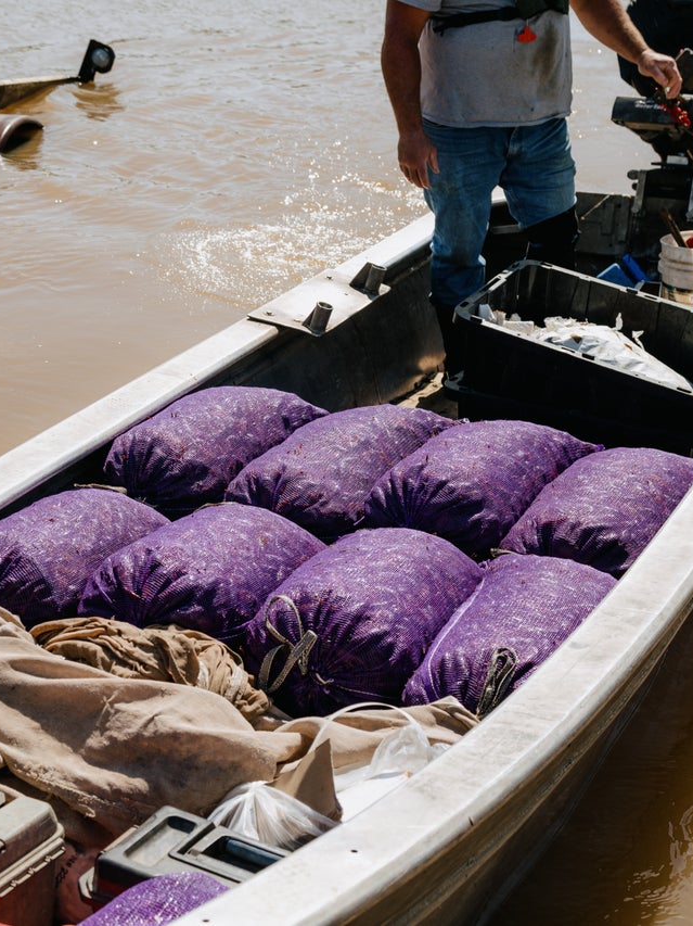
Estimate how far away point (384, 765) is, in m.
2.44
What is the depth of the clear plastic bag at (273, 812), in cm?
230.3
